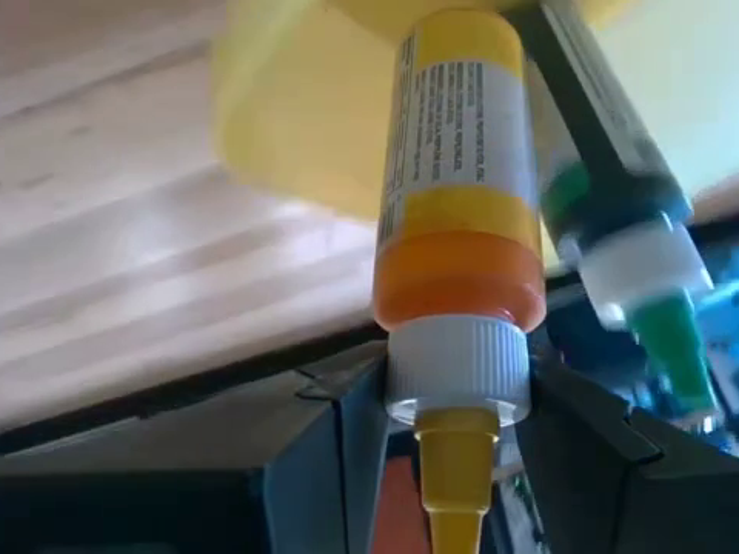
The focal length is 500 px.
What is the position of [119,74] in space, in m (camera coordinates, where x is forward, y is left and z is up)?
(0.151, 0.073, 0.059)

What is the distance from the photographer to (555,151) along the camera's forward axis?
125mm

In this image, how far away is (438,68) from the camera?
110 mm

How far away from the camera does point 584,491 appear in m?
0.067

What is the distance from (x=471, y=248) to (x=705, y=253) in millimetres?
307

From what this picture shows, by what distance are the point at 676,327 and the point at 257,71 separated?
0.138m

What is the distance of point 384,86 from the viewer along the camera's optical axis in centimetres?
17.1

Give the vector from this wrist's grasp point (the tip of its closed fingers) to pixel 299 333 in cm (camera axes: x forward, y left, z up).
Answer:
(24.4, 6.7, -2.0)

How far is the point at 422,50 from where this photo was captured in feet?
0.382

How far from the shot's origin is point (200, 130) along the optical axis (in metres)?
0.175

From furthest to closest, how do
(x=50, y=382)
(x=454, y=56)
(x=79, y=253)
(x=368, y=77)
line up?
(x=50, y=382), (x=79, y=253), (x=368, y=77), (x=454, y=56)

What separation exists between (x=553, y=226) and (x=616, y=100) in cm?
3.6

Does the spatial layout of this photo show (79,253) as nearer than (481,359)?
No

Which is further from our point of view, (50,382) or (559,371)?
(50,382)

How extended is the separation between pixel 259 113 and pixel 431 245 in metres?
0.108

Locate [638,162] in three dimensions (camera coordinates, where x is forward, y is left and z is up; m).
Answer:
(0.113, -0.064, 0.027)

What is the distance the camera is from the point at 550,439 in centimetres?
7.8

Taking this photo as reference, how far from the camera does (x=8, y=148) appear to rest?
16.9cm

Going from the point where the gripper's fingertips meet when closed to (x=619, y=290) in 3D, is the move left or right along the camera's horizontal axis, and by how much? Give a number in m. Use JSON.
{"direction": "right", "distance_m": 0.039}

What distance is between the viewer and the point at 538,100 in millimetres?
131

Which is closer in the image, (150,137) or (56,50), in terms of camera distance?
(56,50)

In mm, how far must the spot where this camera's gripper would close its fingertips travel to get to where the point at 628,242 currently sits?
49

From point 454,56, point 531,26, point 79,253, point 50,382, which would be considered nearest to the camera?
point 454,56

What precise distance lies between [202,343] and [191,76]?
220 mm

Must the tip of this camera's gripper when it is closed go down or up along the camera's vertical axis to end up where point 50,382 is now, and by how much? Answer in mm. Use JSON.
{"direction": "down", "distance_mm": 52}

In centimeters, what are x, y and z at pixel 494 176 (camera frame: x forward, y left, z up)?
(9.5, -2.4, 1.9)

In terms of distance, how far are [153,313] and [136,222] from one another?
0.088m
